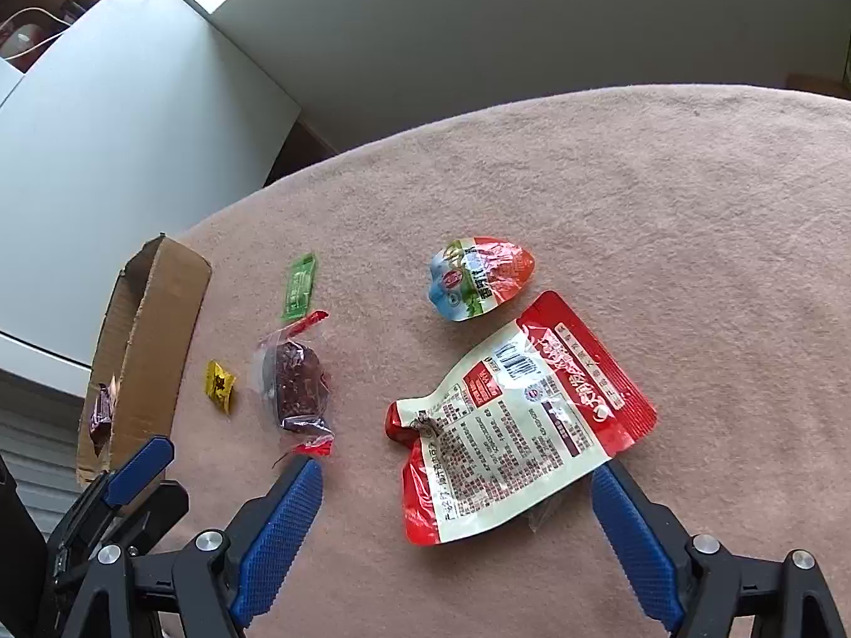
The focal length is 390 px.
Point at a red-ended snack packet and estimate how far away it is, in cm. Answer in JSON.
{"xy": [537, 405], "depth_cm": 14.1}
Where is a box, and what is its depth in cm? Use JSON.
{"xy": [149, 320], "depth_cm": 25.1}
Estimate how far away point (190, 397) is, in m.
0.269
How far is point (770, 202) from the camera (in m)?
0.127
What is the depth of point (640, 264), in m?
0.150
